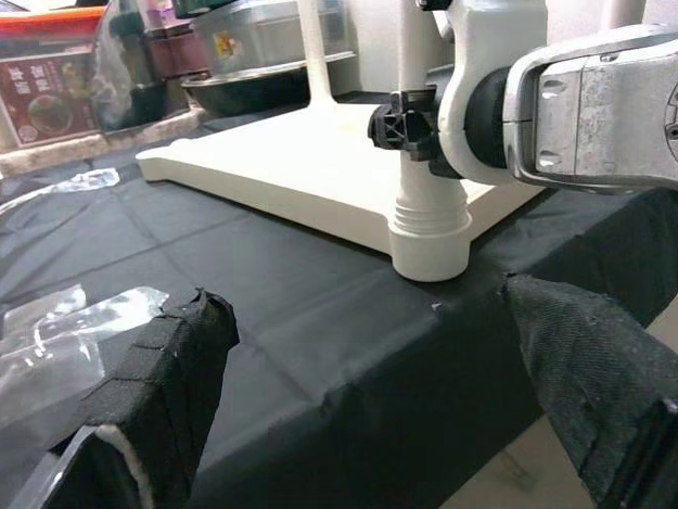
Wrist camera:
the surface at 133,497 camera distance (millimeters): 63
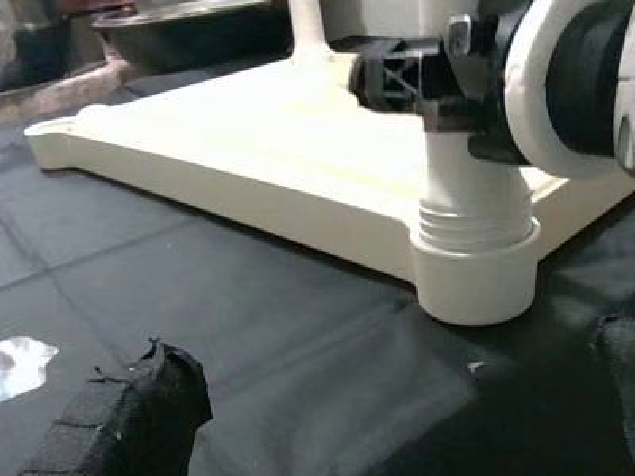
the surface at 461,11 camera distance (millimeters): 241
